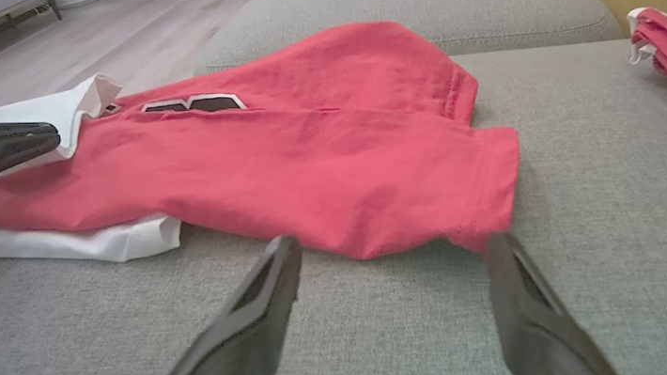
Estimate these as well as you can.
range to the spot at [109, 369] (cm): 17.4
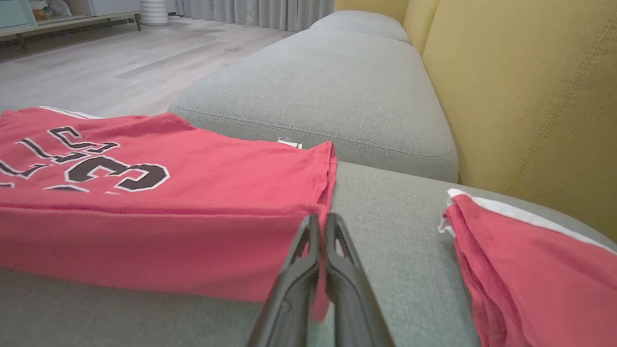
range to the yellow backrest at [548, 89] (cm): 36.1
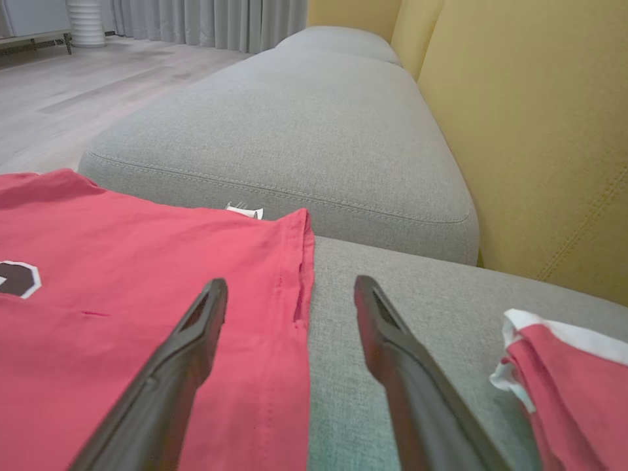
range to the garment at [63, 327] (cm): 13.3
